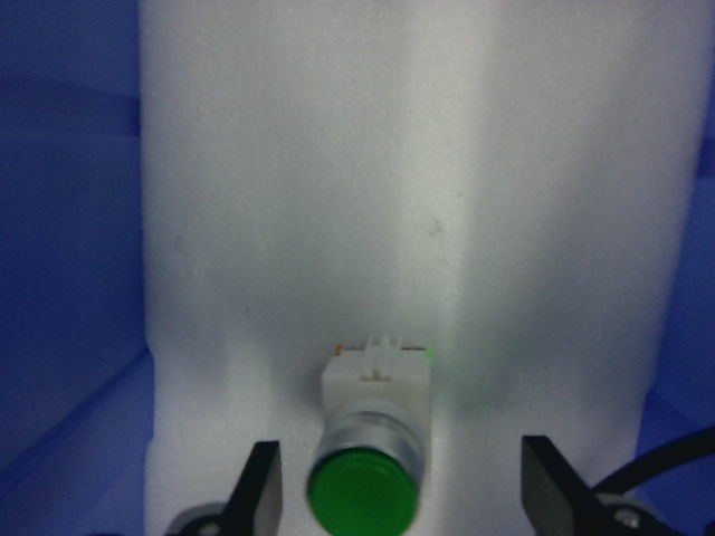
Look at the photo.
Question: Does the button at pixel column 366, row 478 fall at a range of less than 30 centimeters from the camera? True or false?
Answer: True

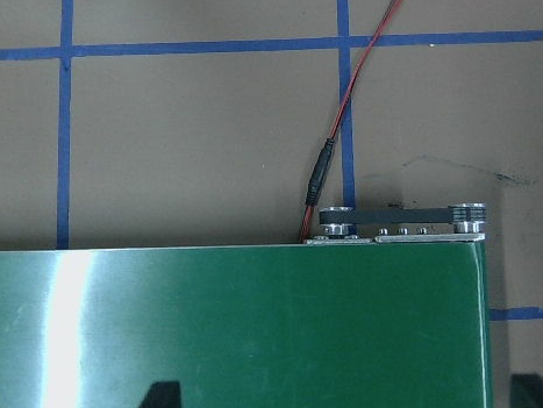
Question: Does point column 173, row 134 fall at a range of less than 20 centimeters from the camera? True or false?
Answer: False

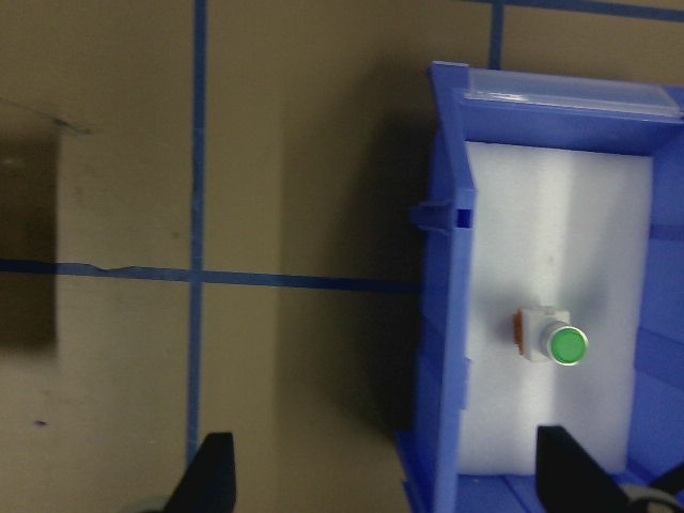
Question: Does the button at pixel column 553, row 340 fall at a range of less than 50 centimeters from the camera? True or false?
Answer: True

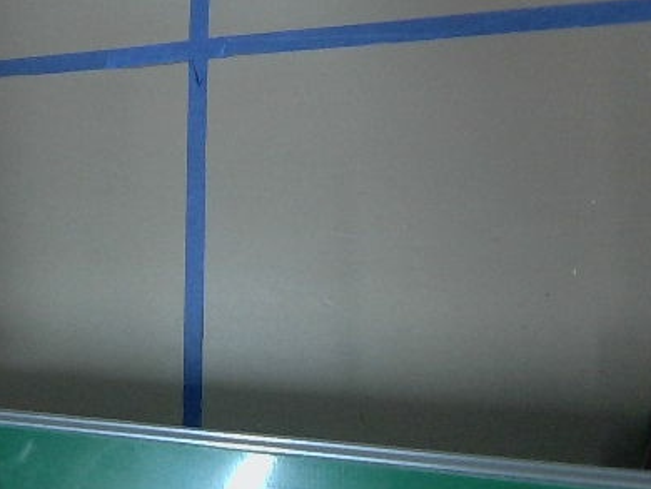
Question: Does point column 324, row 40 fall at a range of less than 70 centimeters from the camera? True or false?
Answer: True

